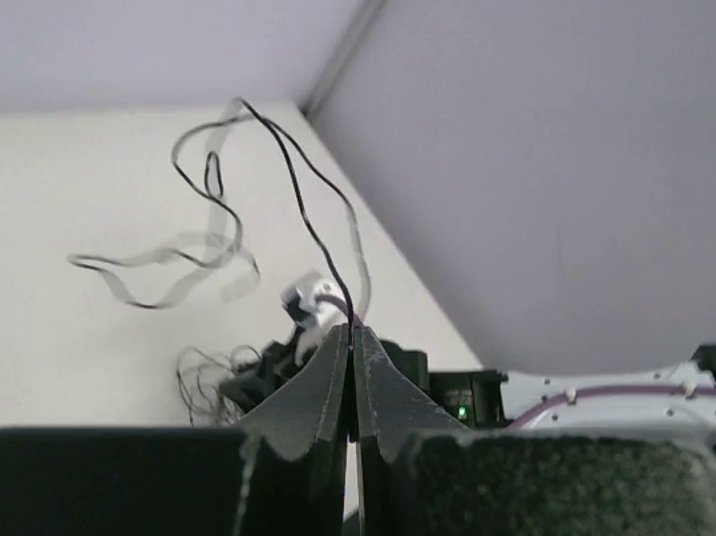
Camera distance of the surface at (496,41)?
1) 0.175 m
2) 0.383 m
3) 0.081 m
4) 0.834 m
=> 4) 0.834 m
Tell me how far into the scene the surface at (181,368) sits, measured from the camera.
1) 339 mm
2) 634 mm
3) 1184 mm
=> 2) 634 mm
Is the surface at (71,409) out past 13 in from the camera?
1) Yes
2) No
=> 1) Yes
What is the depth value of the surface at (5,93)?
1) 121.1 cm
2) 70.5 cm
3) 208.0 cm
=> 2) 70.5 cm
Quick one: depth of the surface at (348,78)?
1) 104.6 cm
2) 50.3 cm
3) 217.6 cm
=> 1) 104.6 cm
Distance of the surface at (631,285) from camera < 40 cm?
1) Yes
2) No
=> 2) No
